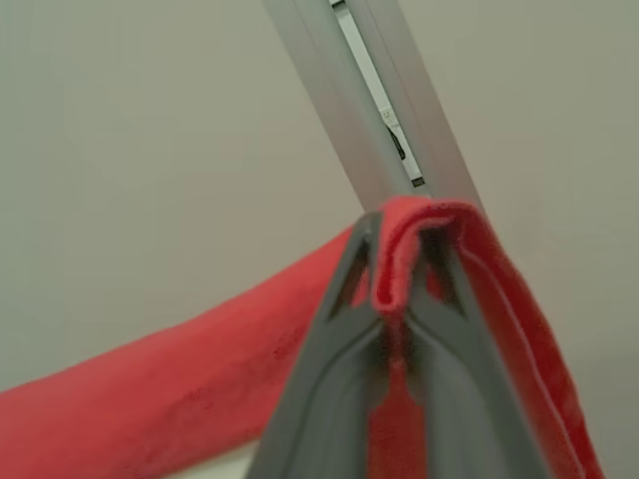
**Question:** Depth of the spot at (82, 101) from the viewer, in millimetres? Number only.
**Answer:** 452

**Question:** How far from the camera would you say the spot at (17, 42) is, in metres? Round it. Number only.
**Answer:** 0.45

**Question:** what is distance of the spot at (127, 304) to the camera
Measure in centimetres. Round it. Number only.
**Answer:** 51

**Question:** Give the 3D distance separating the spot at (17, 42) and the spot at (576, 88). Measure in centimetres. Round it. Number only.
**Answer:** 39

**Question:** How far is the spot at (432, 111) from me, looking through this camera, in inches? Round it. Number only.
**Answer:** 15

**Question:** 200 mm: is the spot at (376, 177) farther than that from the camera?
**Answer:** Yes

